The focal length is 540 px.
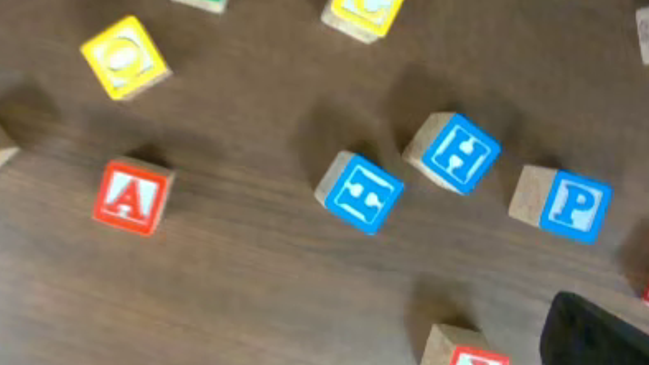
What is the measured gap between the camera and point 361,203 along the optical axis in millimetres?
268

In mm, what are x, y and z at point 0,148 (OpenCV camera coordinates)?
(-160, -16, 245)

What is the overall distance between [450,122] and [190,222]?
14.4 centimetres

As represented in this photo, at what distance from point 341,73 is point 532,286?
16.1 cm

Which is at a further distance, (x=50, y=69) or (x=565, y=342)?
(x=50, y=69)

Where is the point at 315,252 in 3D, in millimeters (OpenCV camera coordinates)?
(-6, 38, 300)

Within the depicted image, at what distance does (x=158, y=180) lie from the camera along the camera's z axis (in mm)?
251

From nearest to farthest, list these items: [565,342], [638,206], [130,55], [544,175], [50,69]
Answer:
[565,342], [130,55], [50,69], [544,175], [638,206]

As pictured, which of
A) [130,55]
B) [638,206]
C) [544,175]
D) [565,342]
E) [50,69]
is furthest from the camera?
[638,206]

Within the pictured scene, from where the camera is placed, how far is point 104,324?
0.286m

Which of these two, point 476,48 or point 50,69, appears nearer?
point 50,69

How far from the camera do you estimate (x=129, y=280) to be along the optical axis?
0.935ft

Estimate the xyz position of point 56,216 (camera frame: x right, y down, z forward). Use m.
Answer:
(-0.145, 0.019, 0.274)

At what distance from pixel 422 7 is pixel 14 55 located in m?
0.220

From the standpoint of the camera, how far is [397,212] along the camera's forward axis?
304 millimetres

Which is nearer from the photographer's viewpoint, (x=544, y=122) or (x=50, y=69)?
(x=50, y=69)

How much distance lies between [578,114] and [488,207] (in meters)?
0.071

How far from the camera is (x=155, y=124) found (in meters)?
0.276

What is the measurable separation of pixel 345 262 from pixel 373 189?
0.179 feet

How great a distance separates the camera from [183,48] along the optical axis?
0.274m

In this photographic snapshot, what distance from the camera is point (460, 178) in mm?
275

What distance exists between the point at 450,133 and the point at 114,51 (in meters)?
0.167

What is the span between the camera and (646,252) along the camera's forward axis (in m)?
0.329
